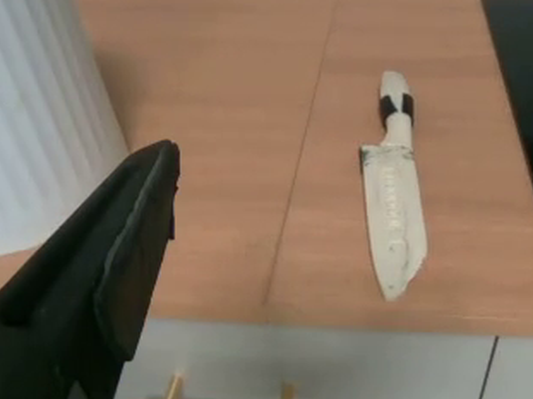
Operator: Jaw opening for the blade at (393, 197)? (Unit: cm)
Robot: 4.0 centimetres
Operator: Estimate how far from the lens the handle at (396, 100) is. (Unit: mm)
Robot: 502 millimetres
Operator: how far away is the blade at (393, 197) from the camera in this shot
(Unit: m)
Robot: 0.418 metres
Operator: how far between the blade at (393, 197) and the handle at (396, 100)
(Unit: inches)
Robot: 4.7 inches
